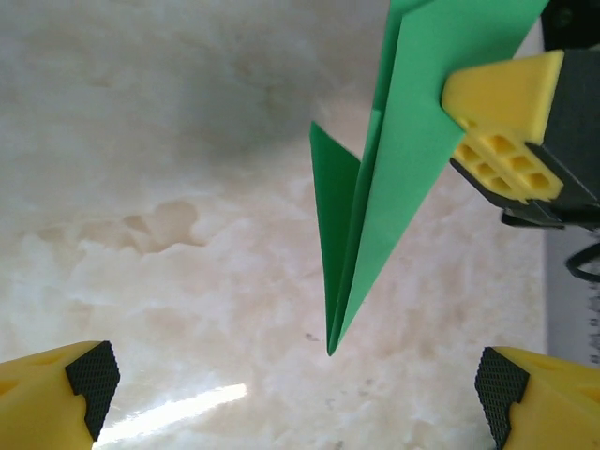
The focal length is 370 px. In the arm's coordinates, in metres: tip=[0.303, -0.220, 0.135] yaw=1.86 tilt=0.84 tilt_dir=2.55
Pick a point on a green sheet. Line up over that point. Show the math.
Green sheet: pixel (369, 199)
Where the gripper would land: (138, 302)
Gap right in the picture ≈ 0.047 m
Gap up in the picture ≈ 0.047 m
Picture right, in the arm's axes = (cos(yaw), sin(yaw)) = (cos(1.86), sin(1.86)) = (-0.285, 0.958)
Picture up, in the arm's axes = (-sin(yaw), cos(yaw)) = (-0.958, -0.285)
Move = gap right · picture right + gap up · picture up = 0.047 · (-0.285, 0.958) + 0.047 · (-0.958, -0.285) = (-0.058, 0.032) m
Target = tip + move = (0.303, -0.220) + (-0.058, 0.032) = (0.245, -0.188) m
Distance to move = √((-0.058)² + 0.032²) = 0.066 m
Lined up before moving (within 0.02 m)? 0.066 ≥ 0.02, so no
